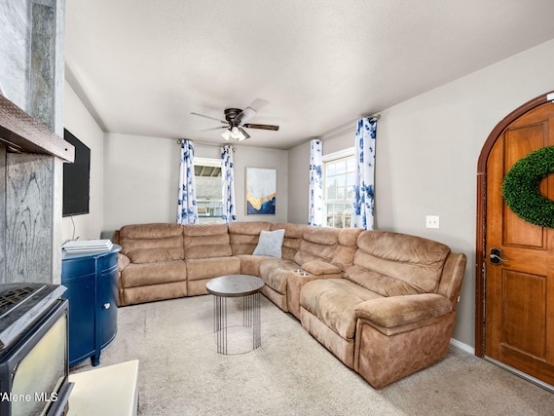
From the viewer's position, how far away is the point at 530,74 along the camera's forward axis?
6.99 ft

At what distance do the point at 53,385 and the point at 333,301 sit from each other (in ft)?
6.51

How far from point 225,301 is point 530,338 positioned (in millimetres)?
3035

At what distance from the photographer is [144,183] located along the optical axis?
4552mm

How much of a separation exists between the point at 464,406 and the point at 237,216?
4239 millimetres

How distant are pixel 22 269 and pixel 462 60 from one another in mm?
3217

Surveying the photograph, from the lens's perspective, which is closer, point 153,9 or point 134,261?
point 153,9

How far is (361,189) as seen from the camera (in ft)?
11.5

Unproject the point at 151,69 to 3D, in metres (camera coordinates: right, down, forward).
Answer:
(-1.15, -1.26, 2.32)

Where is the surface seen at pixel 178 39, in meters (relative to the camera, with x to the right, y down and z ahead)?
(-0.74, -1.26, 1.91)

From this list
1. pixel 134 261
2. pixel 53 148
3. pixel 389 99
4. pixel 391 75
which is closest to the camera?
pixel 53 148

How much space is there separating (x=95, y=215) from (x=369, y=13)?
13.7 ft

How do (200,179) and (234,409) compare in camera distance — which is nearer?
(234,409)

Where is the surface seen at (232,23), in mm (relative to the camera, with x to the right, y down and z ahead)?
(-308, -1256, 1756)

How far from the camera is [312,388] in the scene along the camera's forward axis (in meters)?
1.90

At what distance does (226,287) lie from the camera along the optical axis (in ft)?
8.37

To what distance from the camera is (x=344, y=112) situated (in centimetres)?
345

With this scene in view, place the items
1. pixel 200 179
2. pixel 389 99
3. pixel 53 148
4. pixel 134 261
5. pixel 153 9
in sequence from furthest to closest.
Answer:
pixel 200 179 → pixel 134 261 → pixel 389 99 → pixel 153 9 → pixel 53 148

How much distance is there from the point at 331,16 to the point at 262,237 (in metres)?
3.47

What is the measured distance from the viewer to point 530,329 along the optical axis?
210cm

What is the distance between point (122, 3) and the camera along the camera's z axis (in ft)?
5.10

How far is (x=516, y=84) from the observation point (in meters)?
2.20

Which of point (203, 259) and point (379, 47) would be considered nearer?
point (379, 47)
